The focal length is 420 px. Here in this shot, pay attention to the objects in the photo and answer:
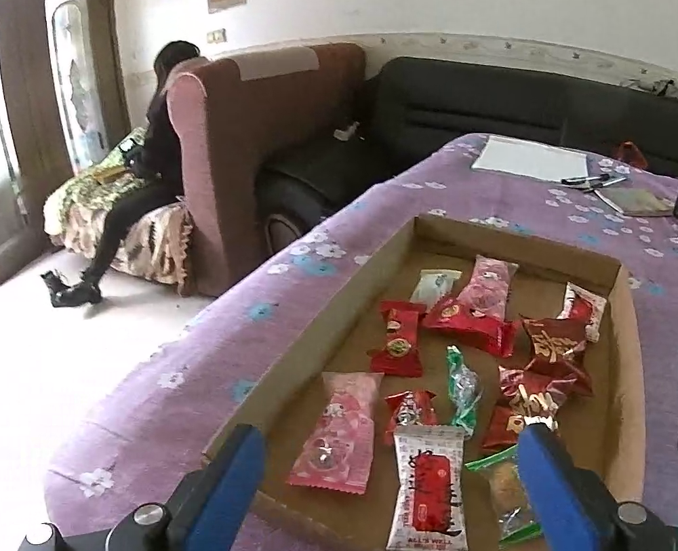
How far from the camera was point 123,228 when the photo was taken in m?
1.68

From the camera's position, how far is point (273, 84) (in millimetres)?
1370

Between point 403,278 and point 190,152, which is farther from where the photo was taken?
point 190,152

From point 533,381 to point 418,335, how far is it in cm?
9.8

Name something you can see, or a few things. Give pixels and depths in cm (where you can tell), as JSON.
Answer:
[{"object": "clear green-edged packet", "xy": [506, 494]}, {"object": "cardboard tray", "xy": [631, 389], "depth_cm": 19.9}, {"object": "pink packet", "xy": [337, 433], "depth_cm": 20.9}, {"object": "green twist candy", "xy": [462, 392], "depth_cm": 22.5}, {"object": "white-and-red packet", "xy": [429, 497], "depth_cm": 17.6}]

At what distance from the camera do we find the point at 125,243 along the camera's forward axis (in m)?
1.72

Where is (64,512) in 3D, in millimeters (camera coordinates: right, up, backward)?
(-174, -135, -183)

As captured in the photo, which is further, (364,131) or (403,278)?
(364,131)

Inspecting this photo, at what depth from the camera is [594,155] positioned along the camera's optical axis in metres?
0.66

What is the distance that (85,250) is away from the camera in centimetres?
197.6

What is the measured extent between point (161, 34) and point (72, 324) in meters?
2.05

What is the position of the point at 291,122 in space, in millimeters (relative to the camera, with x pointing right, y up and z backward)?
(-188, 573, -1492)

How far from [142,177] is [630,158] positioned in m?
1.93

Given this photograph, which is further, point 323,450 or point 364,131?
point 364,131

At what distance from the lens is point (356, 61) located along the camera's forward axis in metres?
1.76

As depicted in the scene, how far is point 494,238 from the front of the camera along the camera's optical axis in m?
0.36

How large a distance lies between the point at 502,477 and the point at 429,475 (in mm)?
36

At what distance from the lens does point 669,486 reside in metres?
0.17
